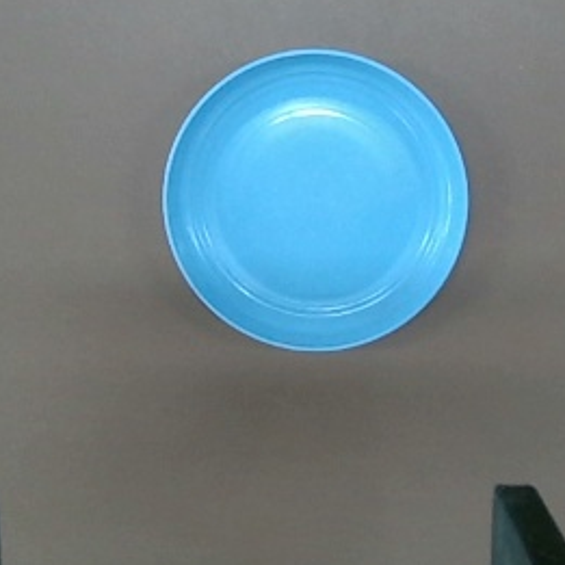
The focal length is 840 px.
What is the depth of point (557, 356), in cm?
57.4
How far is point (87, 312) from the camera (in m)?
0.583
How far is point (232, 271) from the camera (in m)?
0.568
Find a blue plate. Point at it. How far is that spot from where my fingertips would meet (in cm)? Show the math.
Where the fingertips would meet: at (248, 504), depth: about 16.4 cm
Blue plate: at (314, 200), depth: about 56.3 cm
Ahead = object depth - fingertip depth = 56.3 - 16.4 = 39.9 cm
Right of the fingertips: about 2.0 cm
Down from the fingertips: about -5.3 cm
Total distance = sqrt(ahead^2 + right^2 + down^2) = sqrt(39.9^2 + 2.0^2 + (-5.3)^2) = 40.3 cm
